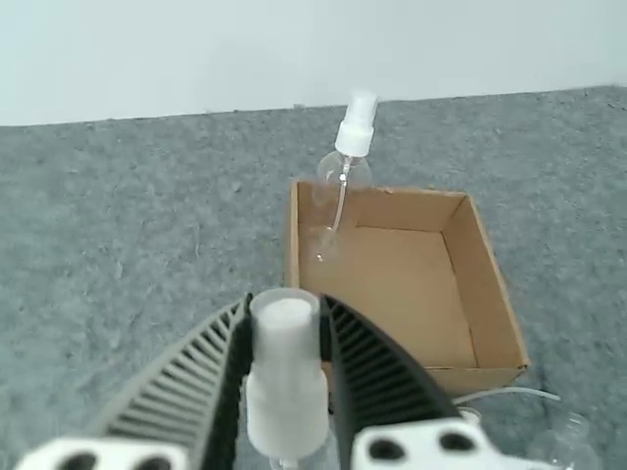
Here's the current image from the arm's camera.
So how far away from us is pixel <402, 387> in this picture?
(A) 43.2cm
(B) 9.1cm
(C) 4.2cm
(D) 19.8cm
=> (B)
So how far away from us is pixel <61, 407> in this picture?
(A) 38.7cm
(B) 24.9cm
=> (B)
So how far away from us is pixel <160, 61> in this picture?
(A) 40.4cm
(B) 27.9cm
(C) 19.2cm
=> (A)
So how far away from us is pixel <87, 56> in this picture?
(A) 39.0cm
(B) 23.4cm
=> (A)
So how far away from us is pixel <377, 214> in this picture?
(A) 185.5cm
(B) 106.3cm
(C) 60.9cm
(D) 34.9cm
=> (D)
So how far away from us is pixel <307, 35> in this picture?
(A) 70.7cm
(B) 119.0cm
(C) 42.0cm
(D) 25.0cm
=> (C)
